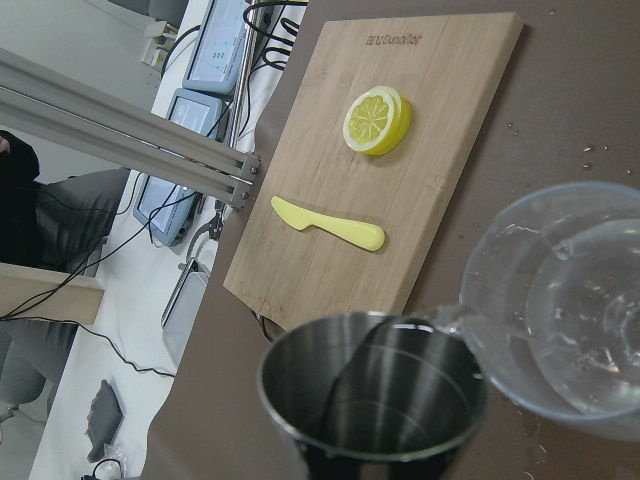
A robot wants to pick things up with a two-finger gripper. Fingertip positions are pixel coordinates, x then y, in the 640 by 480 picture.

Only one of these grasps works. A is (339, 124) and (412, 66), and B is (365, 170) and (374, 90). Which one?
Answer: B

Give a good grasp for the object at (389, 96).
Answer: [[356, 164], [407, 84]]

